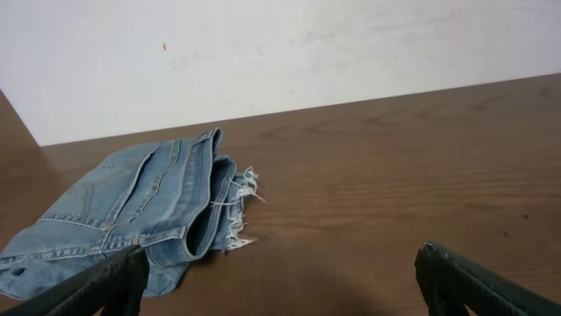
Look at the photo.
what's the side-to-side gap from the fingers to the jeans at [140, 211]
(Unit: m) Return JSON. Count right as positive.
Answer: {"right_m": -0.156}
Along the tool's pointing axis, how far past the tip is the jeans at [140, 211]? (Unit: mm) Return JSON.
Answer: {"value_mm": 184}
